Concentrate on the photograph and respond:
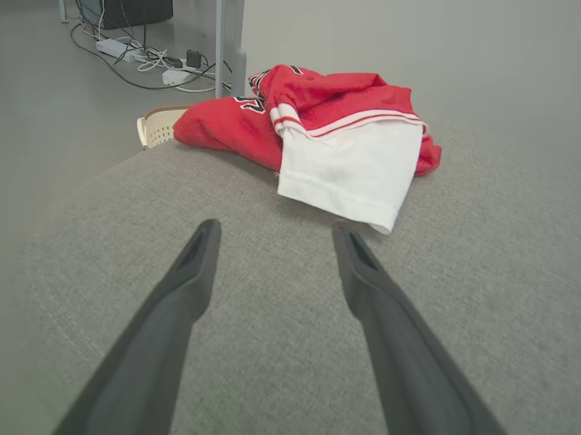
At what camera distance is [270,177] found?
0.240 metres

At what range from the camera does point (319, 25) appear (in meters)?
0.718

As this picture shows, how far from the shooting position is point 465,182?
0.262 metres

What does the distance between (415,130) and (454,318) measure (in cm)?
15.7

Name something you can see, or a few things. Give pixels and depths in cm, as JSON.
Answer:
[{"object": "garment", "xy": [325, 121], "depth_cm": 24.2}, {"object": "power strip", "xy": [116, 50], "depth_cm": 154.2}]

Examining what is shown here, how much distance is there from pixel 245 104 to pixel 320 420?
232mm

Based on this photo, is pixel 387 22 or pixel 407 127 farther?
pixel 387 22

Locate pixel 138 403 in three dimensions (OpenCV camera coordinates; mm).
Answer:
(-28, 35, 55)

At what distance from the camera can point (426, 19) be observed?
59.3 cm

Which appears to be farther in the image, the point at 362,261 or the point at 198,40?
the point at 198,40

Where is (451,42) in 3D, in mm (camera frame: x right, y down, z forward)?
(333, -362, 592)

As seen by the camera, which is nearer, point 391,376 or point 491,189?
point 391,376

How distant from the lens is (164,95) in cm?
141.5

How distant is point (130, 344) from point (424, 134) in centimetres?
27.7

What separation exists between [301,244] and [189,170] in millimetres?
113

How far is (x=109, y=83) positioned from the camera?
143.8cm

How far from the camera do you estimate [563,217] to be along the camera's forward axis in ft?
0.811

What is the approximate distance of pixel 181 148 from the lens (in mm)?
261
